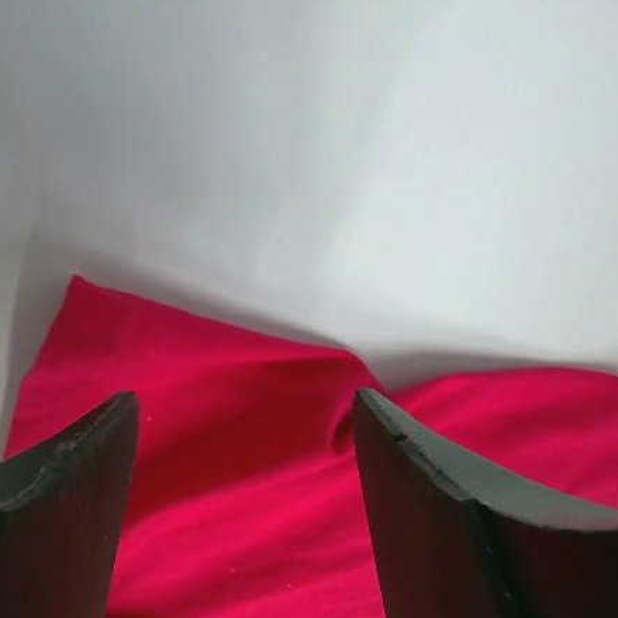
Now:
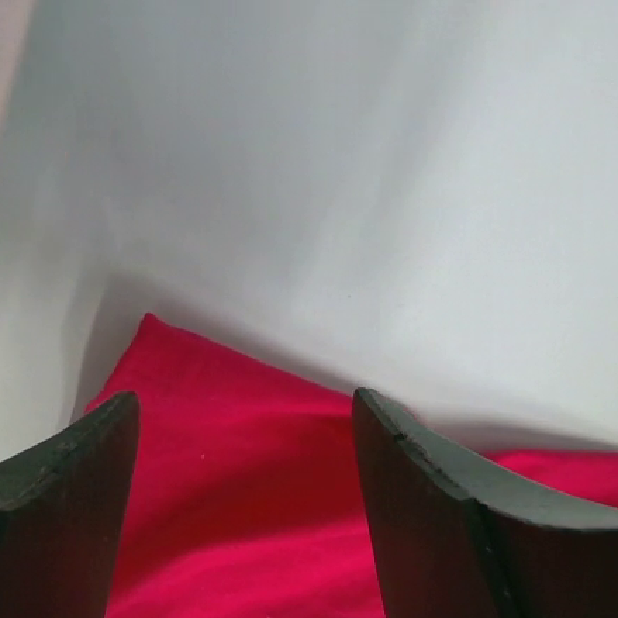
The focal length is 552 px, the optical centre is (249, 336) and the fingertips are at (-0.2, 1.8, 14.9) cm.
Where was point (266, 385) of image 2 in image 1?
[204, 336]
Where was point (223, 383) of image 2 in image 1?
[161, 340]
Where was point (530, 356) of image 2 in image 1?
[453, 283]
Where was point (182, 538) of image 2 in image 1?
[137, 504]
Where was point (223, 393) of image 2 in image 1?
[162, 350]
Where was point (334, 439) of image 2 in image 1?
[277, 384]
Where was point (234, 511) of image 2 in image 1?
[187, 469]
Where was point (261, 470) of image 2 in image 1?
[210, 425]
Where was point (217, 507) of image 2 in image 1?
[169, 467]
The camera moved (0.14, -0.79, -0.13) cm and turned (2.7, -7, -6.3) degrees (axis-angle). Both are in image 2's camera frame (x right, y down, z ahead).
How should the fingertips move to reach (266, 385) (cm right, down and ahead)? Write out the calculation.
Match in image 1: (204, 336)
Lens distortion: small
With the camera's turn undone = (204, 336) rotated by (-2.7, 7, 6.3) degrees = (270, 361)
Shift in y = 361 - 385 = -24 px
Pixels from centre = 361 - 336 = 25 px
Depth = (focal length · move down - pixels from centre · move ahead) / shift = (552 · (-0.79) - 25 · (-0.13)) / (-24) = (-436.08 - (-3.25)) / (-24) = -432.83 / (-24) = 18.0 cm
Right of the camera = (x - centre x) · depth / focal length = (266 - 249) · 18.0 / 552 = 0.6 cm
Down from the camera = (y - centre y) · depth / focal length = (385 - 336) · 18.0 / 552 = 1.6 cm
From the fingertips = (right, down, depth) - fingertips = (0.6, 1.6, 18.0) - (-0.2, 1.8, 14.9) = (0.8, -0.2, 3.1) cm
Between the fingers? no
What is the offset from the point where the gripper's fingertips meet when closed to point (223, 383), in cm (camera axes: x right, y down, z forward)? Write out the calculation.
Match in image 1: (161, 340)
Lens distortion: small
With the camera's turn undone = (161, 340) rotated by (-2.7, 7, 6.3) degrees = (228, 360)
Shift in y = 360 - 383 = -23 px
Pixels from centre = 360 - 336 = 24 px
Depth = (focal length · move down - pixels from centre · move ahead) / shift = (552 · (-0.79) - 24 · (-0.13)) / (-23) = (-436.08 - (-3.12)) / (-23) = -432.96 / (-23) = 18.8 cm
Right of the camera = (x - centre x) · depth / focal length = (223 - 249) · 18.8 / 552 = -0.9 cm
Down from the camera = (y - centre y) · depth / focal length = (383 - 336) · 18.8 / 552 = 1.6 cm
From the fingertips = (right, down, depth) - fingertips = (-0.9, 1.6, 18.8) - (-0.2, 1.8, 14.9) = (-0.7, -0.2, 3.9) cm
Between the fingers? no
